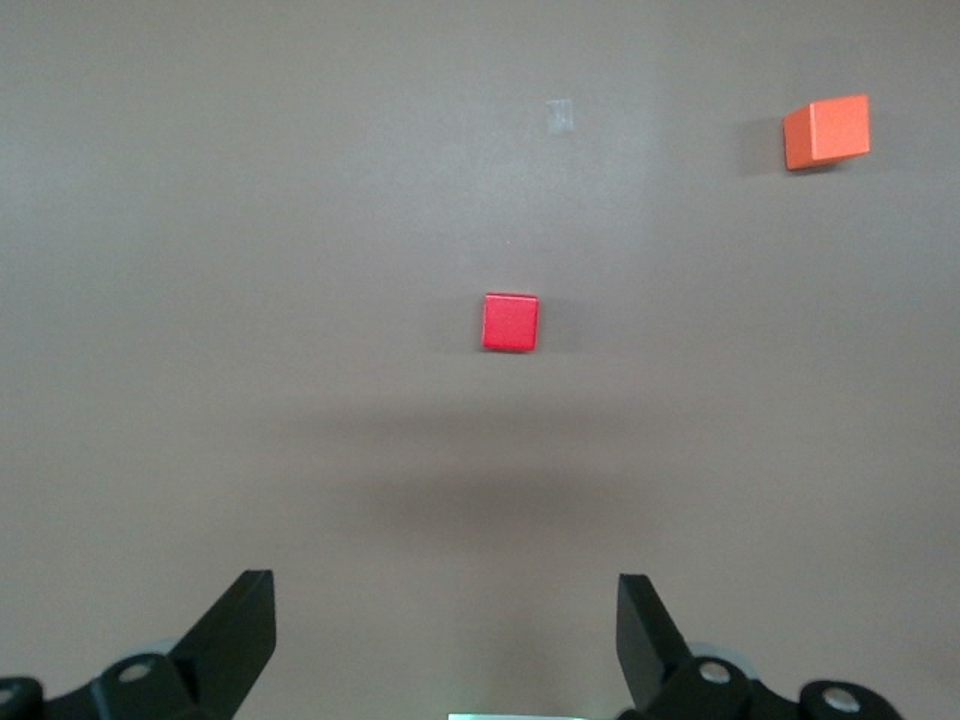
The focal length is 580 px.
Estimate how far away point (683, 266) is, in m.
0.568
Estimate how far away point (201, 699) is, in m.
0.112
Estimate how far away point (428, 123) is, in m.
0.550
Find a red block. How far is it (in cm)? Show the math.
Position in the image: (507, 314)
Edges: (508, 349), (512, 294)
Apparent span = sqrt((512 - 508)**2 + (349 - 294)**2) = 55 px
Real span ~ 5.1 cm
Depth = focal length * real span / apparent span = 580 * 5.1 / 55 = 53.8 cm
